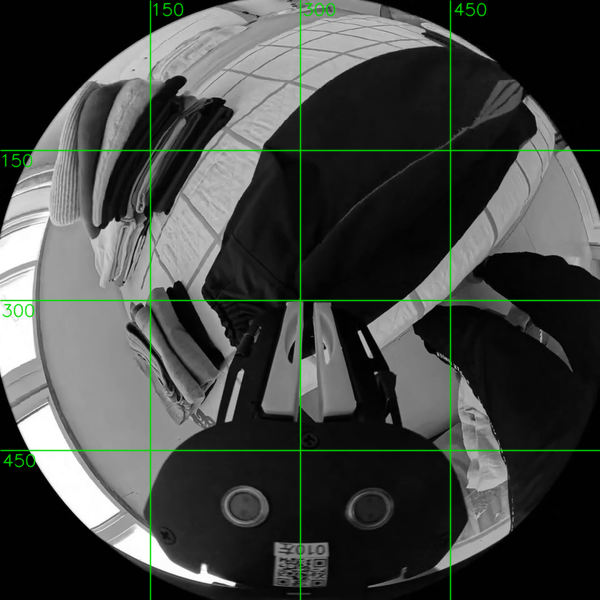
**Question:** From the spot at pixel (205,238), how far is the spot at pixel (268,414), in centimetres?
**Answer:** 33.7 cm

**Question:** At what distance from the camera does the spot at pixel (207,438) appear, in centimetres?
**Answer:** 4.4 cm

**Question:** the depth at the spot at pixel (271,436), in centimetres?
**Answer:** 4.7 cm

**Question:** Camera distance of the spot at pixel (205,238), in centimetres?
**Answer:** 29.3 cm

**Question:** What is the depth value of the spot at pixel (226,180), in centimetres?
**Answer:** 25.0 cm

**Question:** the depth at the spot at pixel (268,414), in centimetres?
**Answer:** 6.0 cm

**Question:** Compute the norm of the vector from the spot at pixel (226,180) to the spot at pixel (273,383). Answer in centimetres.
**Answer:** 33.9 cm

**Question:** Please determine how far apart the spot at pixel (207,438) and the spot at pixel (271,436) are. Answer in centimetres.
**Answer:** 2.3 cm

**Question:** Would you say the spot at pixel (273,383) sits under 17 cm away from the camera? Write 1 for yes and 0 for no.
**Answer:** 1

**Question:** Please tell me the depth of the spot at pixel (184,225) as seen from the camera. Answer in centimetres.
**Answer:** 30.7 cm

